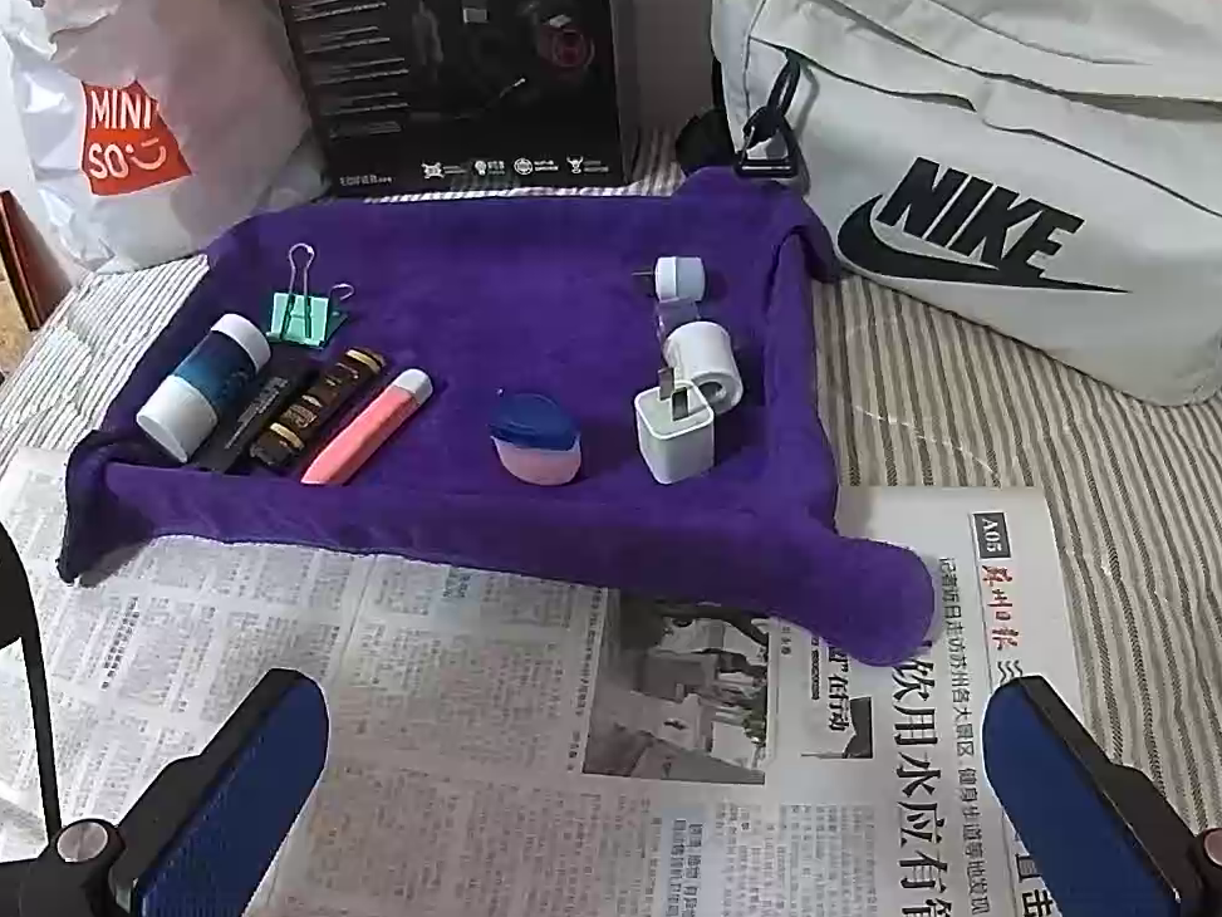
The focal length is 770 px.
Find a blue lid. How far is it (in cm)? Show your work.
Position in the image: (525, 421)
Edges: (492, 415), (576, 427)
Size in pixels = √((576 − 492)² + (427 − 415)²) = 85 px
Actual size ≈ 3.4 cm
Depth = focal length × actual size ÷ size in pixels = 770 × 3.4 ÷ 85 = 30.8 cm
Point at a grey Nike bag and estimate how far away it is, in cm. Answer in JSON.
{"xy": [1034, 132], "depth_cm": 28.9}
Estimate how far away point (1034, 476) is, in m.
0.308
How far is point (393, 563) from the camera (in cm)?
29.8
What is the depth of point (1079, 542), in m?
0.286
